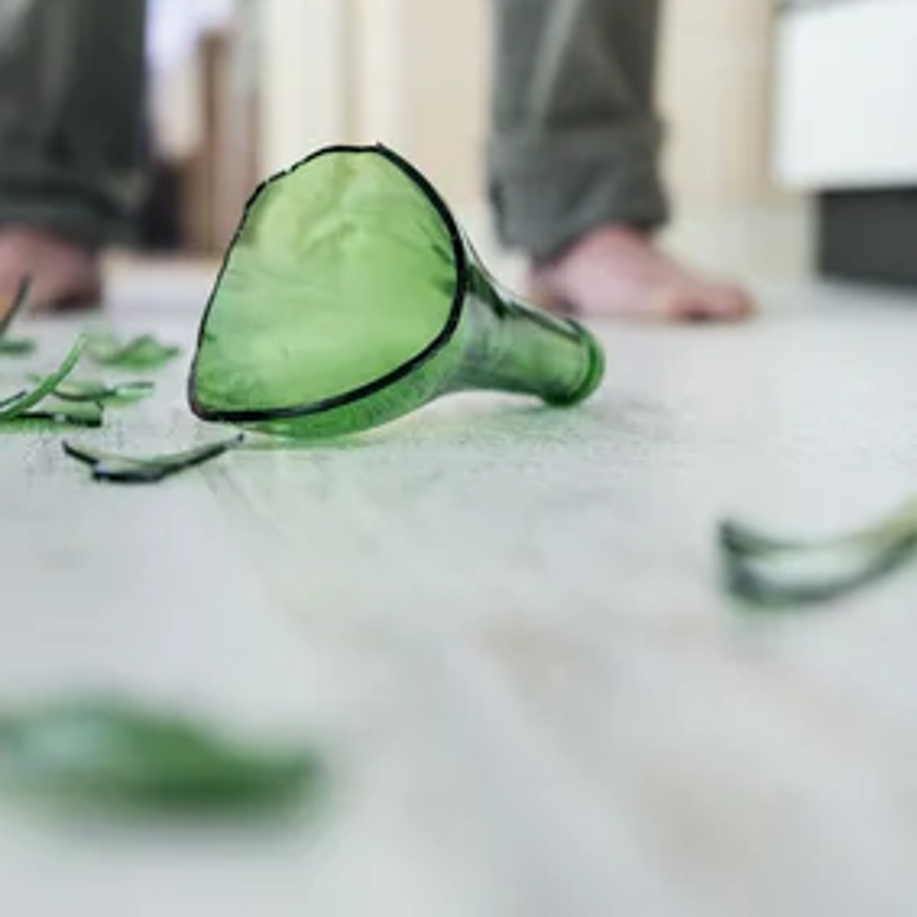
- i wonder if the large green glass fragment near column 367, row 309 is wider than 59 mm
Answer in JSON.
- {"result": true}
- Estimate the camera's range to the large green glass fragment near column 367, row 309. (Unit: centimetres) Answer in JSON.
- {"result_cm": 66.3}
